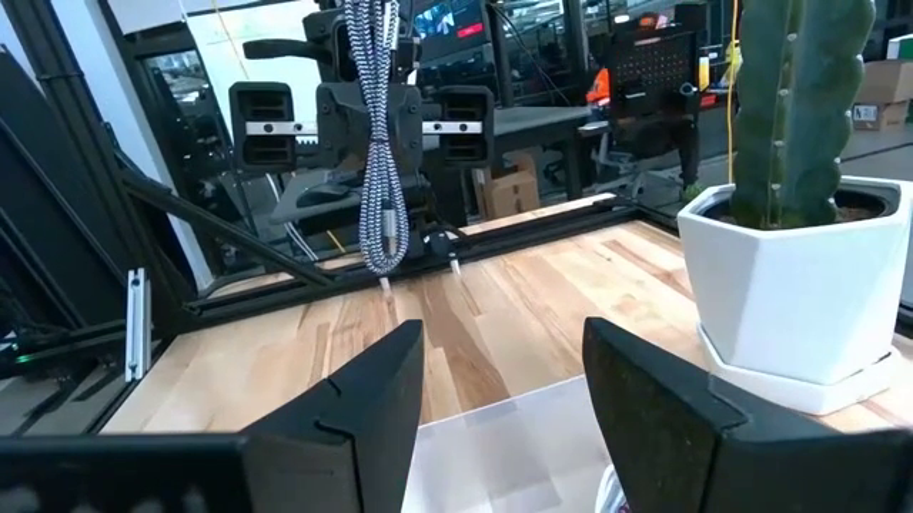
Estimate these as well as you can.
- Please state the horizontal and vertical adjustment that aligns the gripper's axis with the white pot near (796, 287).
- right 20.5 centimeters, then down 6.7 centimeters
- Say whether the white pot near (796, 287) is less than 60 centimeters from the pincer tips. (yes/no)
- yes
